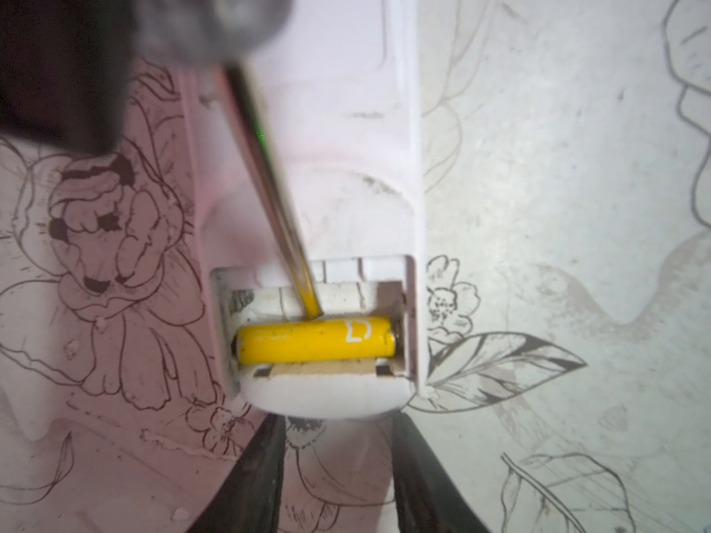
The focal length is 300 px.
Compute the depth of the white remote at [342, 139] in camera coordinates. A rough figure will do. Don't use digits. Answer: Sixty-four millimetres.
Tell me if the surface at [683, 37] is beyond 35 millimetres from the camera. Return a boolean. Answer: True
Depth estimate for the surface at [389, 192], please. A rough figure will do. Don't use digits. Answer: Sixty-five millimetres.
In this picture, how far from the camera is the surface at [632, 293]? A rough figure will do. Don't use digits. Answer: Ninety millimetres.
How far away from the viewer does the surface at [553, 241] sit? A rough figure will do. Don't use digits. Answer: Eighty-seven millimetres.
Say whether the surface at [689, 50] is located less than 200 millimetres from the camera that shot this. Return a boolean. Answer: True
What is the distance between the camera and the surface at [659, 45]? A rough figure will do. Don't use digits. Answer: Seventy-eight millimetres.
Can you measure the surface at [683, 37] to the white remote at [342, 139]? A rough figure will do. Don't use digits. Answer: Eighty-eight millimetres.
